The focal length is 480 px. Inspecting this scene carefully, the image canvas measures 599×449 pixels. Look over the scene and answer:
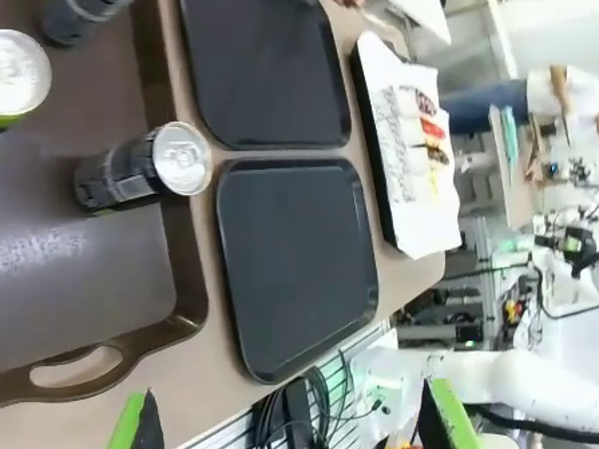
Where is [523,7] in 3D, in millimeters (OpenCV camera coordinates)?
(1956, -1904, 3615)

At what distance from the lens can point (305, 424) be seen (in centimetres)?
83.9

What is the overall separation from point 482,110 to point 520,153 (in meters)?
0.388

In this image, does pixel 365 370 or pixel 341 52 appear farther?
pixel 365 370

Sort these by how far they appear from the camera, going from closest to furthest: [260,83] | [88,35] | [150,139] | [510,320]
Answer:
[150,139]
[88,35]
[260,83]
[510,320]

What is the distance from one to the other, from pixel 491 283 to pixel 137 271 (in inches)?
93.46

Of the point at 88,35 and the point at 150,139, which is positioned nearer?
the point at 150,139

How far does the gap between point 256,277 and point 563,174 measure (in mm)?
3272

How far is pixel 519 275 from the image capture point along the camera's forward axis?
8.192 ft

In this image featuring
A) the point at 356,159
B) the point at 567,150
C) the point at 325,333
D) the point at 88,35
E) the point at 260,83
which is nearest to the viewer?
the point at 88,35

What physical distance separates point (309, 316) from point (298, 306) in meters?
0.027

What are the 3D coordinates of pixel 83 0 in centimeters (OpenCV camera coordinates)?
(-15.6, -17.0, 30.9)

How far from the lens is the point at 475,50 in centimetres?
362.0

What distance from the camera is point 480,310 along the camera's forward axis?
2501mm

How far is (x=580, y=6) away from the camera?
332.0 centimetres

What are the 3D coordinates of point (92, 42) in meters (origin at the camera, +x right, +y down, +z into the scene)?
(-0.186, -0.171, 0.395)

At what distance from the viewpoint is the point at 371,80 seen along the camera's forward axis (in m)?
0.811

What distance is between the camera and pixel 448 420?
106 millimetres

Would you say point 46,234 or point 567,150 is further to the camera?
point 567,150

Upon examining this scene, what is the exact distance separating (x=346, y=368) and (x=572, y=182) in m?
2.898

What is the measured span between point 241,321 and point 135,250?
0.159m

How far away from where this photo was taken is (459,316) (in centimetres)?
259.1

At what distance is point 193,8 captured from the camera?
1.674 ft
